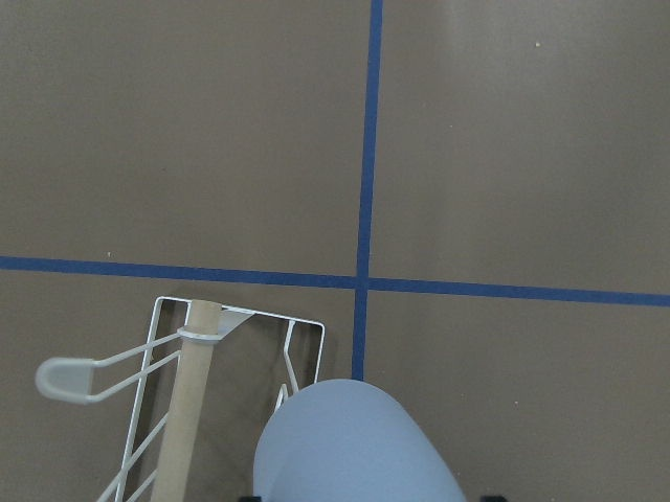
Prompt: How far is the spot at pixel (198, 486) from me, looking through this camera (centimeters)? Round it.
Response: 38 cm

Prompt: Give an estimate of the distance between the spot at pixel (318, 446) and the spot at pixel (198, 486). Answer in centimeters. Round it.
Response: 27 cm

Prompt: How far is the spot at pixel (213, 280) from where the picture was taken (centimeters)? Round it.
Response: 39 cm

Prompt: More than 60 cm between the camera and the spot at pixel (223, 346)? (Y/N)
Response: N

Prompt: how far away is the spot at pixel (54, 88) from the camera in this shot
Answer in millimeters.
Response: 391 mm

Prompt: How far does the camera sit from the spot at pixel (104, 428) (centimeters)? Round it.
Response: 38 cm

